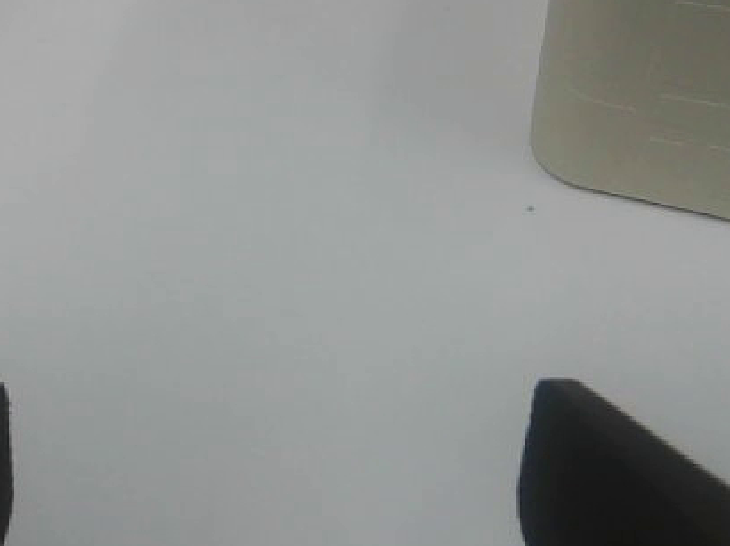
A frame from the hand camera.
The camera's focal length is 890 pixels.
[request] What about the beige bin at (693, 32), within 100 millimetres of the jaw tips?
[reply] nope
